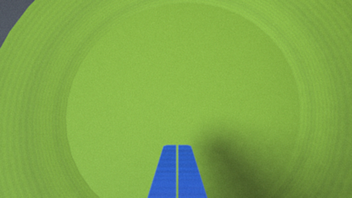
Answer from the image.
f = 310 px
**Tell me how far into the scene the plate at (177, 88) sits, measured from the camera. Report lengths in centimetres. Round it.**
18 cm

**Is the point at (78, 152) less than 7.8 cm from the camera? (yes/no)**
no

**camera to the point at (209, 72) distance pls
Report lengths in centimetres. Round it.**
18 cm

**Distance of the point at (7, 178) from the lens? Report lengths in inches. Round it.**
7 in

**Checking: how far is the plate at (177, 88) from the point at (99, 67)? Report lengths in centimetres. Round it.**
5 cm

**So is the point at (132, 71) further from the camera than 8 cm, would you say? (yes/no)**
yes

